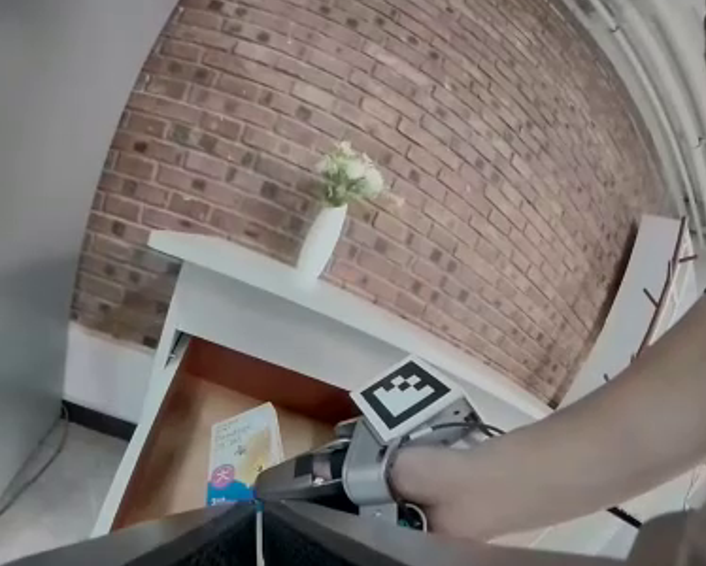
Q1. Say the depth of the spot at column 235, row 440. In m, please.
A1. 0.270

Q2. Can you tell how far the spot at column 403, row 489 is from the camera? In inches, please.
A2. 6.2

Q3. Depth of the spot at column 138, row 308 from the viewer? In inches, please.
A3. 27.1

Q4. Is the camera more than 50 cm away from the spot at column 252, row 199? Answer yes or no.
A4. yes

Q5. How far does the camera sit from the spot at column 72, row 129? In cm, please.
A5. 38.2

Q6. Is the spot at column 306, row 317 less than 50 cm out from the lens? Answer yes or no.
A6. yes

